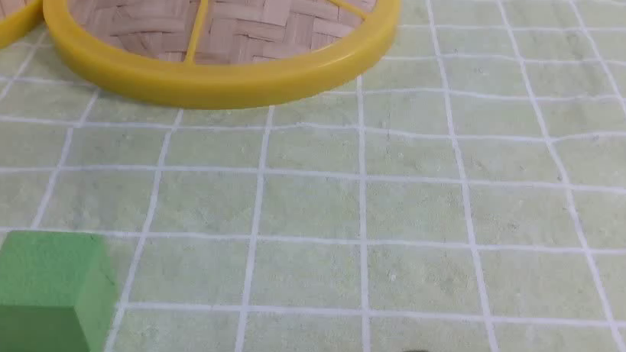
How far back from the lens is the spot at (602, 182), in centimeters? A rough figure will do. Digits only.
33
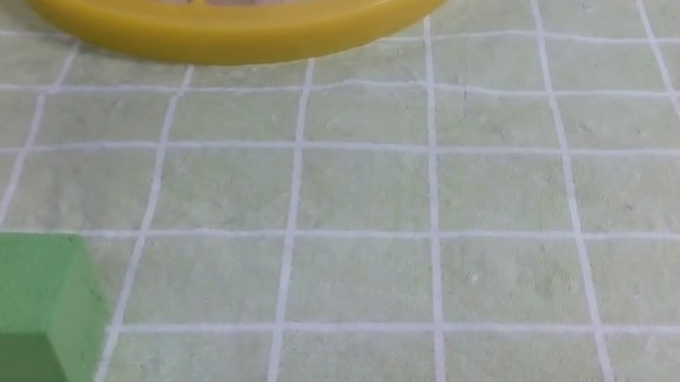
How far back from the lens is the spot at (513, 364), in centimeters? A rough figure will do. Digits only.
26
